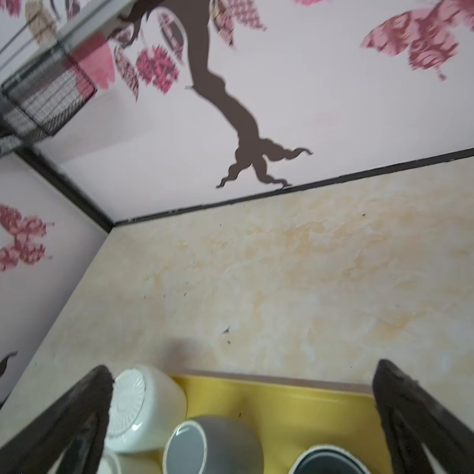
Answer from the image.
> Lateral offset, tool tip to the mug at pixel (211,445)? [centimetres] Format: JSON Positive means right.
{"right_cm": -3.2}
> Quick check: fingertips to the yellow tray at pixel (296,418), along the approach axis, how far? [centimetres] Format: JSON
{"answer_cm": 13.1}
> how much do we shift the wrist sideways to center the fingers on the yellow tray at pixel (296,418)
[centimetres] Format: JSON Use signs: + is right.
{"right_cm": 6.3}
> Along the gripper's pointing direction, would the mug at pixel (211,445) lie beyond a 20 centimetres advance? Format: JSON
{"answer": false}
